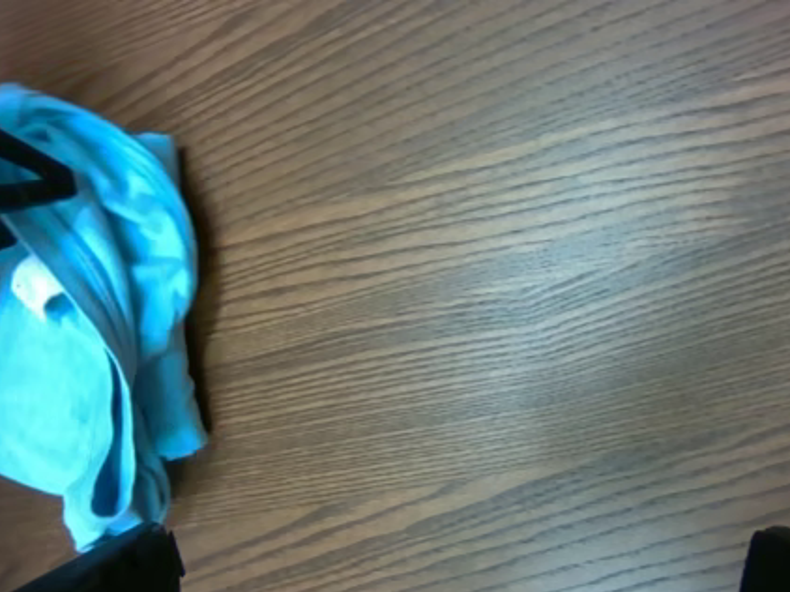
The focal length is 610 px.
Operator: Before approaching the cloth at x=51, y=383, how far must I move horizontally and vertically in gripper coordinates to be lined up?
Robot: Left: 211 millimetres / down: 79 millimetres
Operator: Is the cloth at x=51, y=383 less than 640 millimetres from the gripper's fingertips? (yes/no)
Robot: Yes
